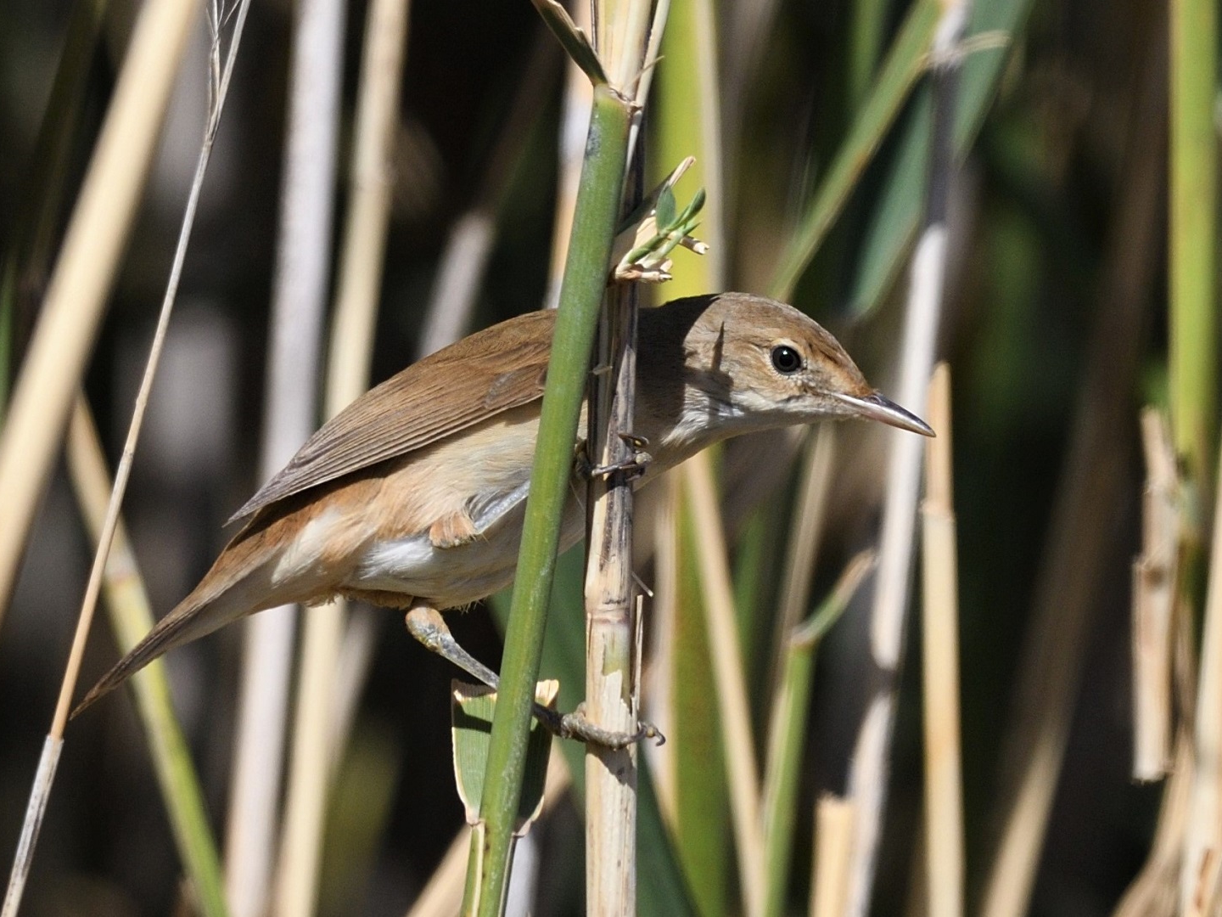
### How far off is the small brown bird from whoever took this picture? Roughly is fine.
It's 344 millimeters away.

